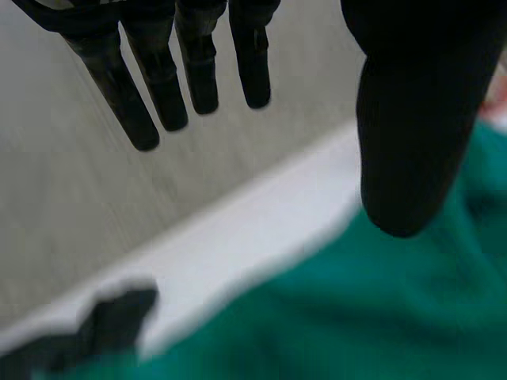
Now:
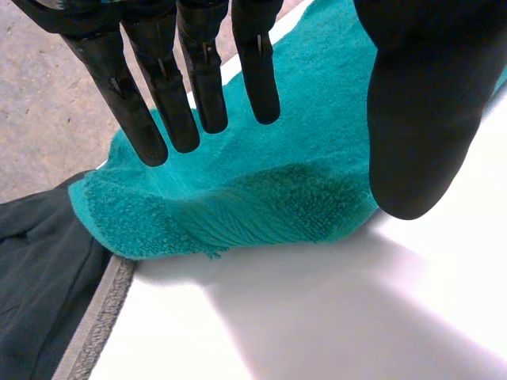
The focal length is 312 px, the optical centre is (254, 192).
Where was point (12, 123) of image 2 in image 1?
out of view
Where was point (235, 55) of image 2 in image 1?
[231, 192]
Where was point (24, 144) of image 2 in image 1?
out of view
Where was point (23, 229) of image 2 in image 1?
out of view
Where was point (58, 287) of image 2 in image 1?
out of view
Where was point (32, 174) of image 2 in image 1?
out of view
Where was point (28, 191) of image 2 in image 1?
out of view
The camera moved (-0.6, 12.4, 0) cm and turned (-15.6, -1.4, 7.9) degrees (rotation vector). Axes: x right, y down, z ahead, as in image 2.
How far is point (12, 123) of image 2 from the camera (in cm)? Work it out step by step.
Match in image 1: out of view, so can't triangulate
Depth ~ 55.2 cm
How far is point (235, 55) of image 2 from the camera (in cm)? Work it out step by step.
Match in image 1: (231, 192)
Lens distortion: small
Corrected for the turn = (231, 192) rotated by (15.6, 1.4, -7.9) degrees = (232, 108)
Shift in y = 108 - 55 = 53 px
Pixels from centre = 108 - 192 = -84 px
Depth = (focal length * move down - pixels from centre * move ahead) / shift = (312 * 12.4 - (-84) * 0) / 53 = (3868.8 - 0) / 53 = 3868.8 / 53 = 73.0 cm
